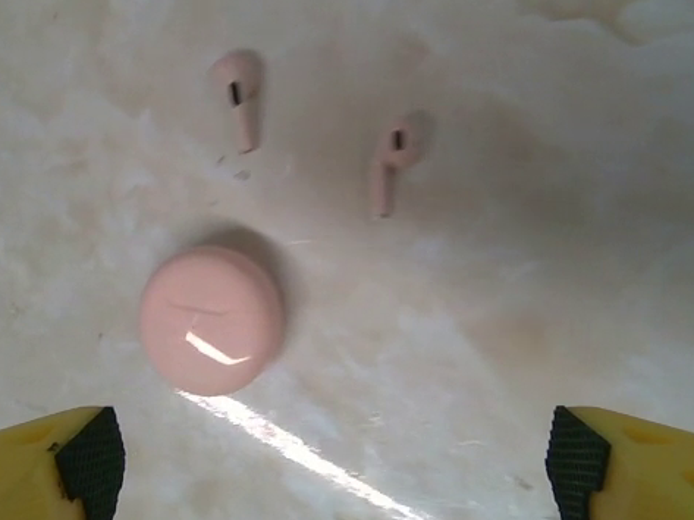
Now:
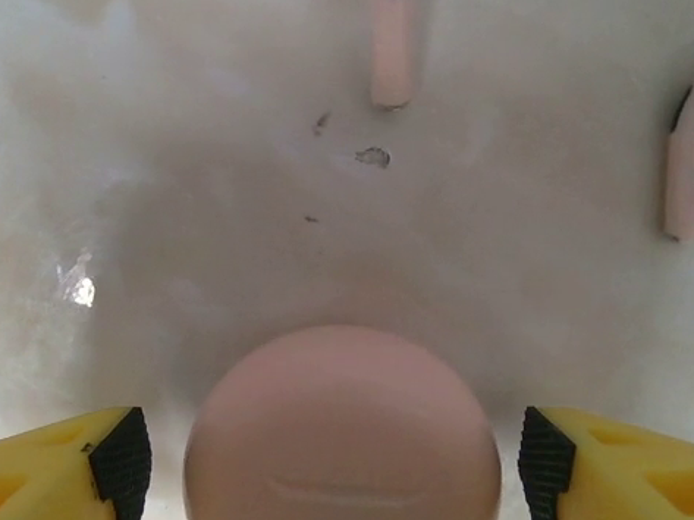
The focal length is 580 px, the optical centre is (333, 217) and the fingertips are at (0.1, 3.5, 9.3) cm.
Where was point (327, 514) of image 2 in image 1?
[192, 321]
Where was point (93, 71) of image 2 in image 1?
[134, 136]
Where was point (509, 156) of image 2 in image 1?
[300, 175]
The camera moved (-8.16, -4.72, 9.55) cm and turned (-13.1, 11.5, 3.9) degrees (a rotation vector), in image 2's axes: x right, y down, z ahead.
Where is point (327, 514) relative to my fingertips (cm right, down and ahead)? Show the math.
Same point in image 1: (192, 321)
Lens distortion: small
Without the rotation = (192, 321) rotated by (13.1, -11.5, -3.9) degrees = (67, 203)
Parallax in y = 203 - 514 = -311 px
Pixels from centre = 203 - 217 = -14 px
Depth = (focal length · move down - pixels from centre · move ahead) / parallax = (580 · (-4.72) - (-14) · 9.55) / (-311) = (-2737.6 - (-133.7)) / (-311) = -2603.9 / (-311) = 8.4 cm
Right of the camera = (x - centre x) · depth / focal length = (327 - 333) · 8.4 / 580 = -0.1 cm
Down from the camera = (y - centre y) · depth / focal length = (514 - 217) · 8.4 / 580 = 4.3 cm
Offset = (right, down, depth) - fingertips = (-0.1, 4.3, 8.4) - (0.1, 3.5, 9.3) = (-0.2, 0.8, -0.9) cm
Would closing now pinch that exact spot? yes
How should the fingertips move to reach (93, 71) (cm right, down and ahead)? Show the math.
Same point in image 1: (134, 136)
Lens distortion: small
Without the rotation = (134, 136) rotated by (13.1, -11.5, -3.9) degrees = (-37, -2)
Parallax in x = -37 - 93 = -130 px
Pixels from centre = -37 - 333 = -370 px
Depth = (focal length · move right - pixels from centre · move ahead) / parallax = (580 · (-8.16) - (-370) · 9.55) / (-130) = (-4732.8 - (-3533.5)) / (-130) = -1199.3 / (-130) = 9.2 cm
Right of the camera = (x - centre x) · depth / focal length = (93 - 333) · 9.2 / 580 = -3.8 cm
Down from the camera = (y - centre y) · depth / focal length = (71 - 217) · 9.2 / 580 = -2.3 cm
Offset = (right, down, depth) - fingertips = (-3.8, -2.3, 9.2) - (0.1, 3.5, 9.3) = (-3.9, -5.8, -0.1) cm
Would closing now pinch that exact spot? no
